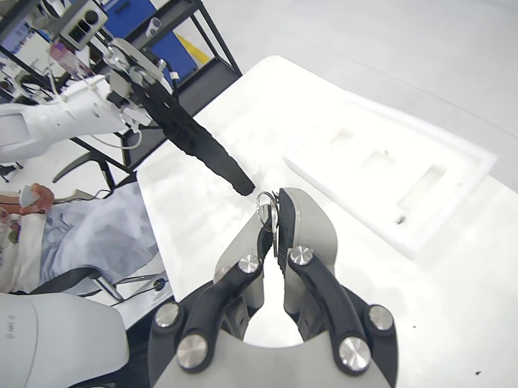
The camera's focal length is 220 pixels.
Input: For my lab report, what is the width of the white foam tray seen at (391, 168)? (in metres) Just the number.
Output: 0.286
